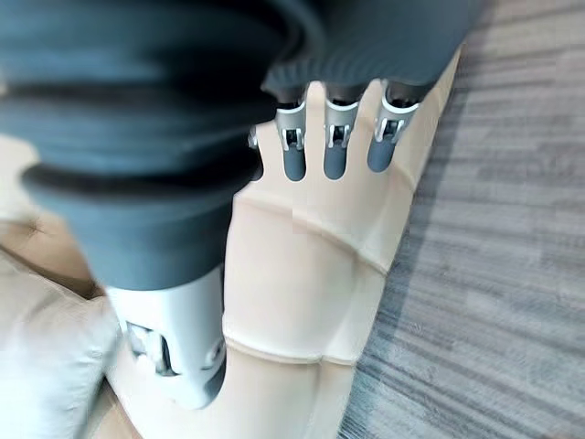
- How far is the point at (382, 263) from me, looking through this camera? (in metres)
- Somewhere near 0.497 metres.
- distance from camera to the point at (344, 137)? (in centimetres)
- Roughly 16.4 centimetres.
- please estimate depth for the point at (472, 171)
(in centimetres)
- The camera is 63.1 centimetres from the point at (472, 171).
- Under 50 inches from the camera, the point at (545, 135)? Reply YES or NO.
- YES
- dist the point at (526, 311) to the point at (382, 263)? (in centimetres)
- Around 28.0 centimetres, point to point.
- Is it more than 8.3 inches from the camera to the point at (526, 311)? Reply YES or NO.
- YES
